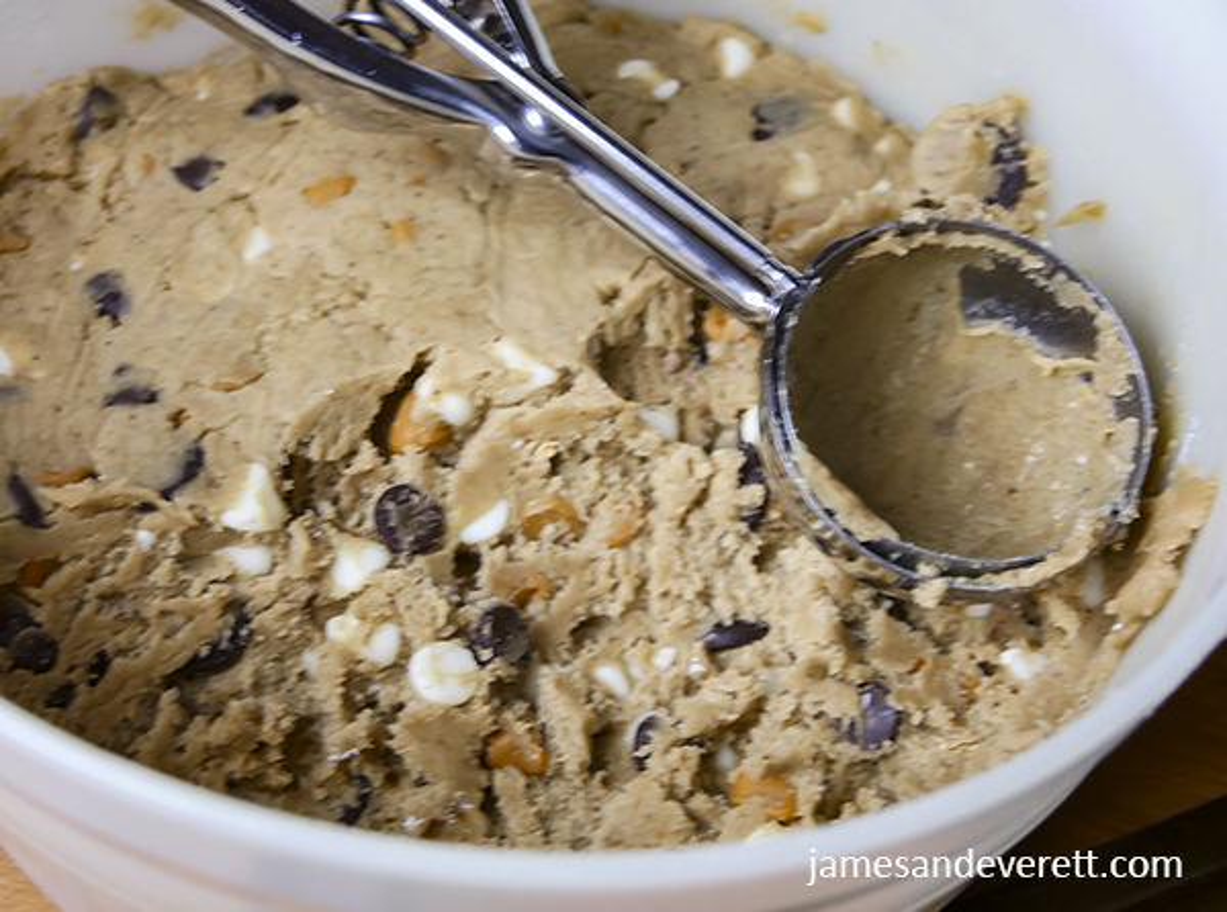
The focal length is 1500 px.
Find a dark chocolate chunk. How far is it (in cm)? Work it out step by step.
Location: (1007, 168)
Edges: (1007, 129), (1009, 207)
Size in pixels = √((1009 - 1007)² + (207 - 129)²) = 78 px
Real size ≈ 1.1 cm
Depth = focal length · real size / size in pixels = 1500 · 1.1 / 78 = 21.2 cm
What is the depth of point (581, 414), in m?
0.193
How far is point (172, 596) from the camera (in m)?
0.185
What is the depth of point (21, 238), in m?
0.204
